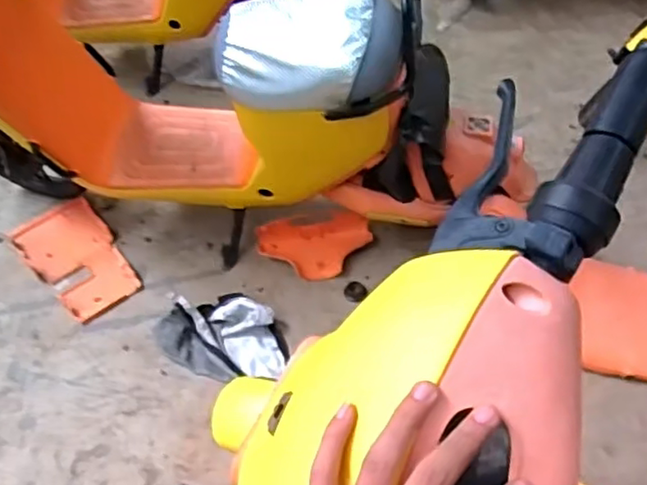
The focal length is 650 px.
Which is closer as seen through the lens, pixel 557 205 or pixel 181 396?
pixel 557 205

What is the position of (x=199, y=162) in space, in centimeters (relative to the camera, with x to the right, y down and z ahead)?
(-30.6, -19.7, 159.0)

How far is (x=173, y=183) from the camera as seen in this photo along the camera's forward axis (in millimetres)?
1597

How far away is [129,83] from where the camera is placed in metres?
2.114

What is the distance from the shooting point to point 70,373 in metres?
1.507

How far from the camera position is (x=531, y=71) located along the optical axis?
7.031ft

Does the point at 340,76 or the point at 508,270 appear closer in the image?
the point at 508,270

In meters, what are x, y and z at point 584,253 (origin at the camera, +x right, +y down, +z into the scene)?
(0.157, 0.007, 0.391)

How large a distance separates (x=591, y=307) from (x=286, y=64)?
2.925 ft

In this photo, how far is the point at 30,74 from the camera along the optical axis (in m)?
1.375

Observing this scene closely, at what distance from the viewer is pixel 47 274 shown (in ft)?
5.545

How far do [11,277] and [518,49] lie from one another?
173.7 centimetres

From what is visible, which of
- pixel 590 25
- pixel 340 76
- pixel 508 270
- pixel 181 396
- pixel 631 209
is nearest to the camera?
pixel 508 270

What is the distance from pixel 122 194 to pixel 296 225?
0.446 metres

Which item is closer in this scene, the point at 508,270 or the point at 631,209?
the point at 508,270

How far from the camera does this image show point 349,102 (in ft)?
3.923

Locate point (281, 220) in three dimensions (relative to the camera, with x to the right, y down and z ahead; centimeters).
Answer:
(-11.0, -5.7, 169.0)

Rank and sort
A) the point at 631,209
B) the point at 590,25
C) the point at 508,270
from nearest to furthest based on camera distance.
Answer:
the point at 508,270 < the point at 631,209 < the point at 590,25

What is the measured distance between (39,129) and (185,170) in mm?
340

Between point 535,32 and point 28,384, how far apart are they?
1937mm

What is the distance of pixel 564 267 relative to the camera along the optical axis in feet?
1.260

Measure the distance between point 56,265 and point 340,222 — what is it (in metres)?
0.765

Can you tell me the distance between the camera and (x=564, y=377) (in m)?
0.368
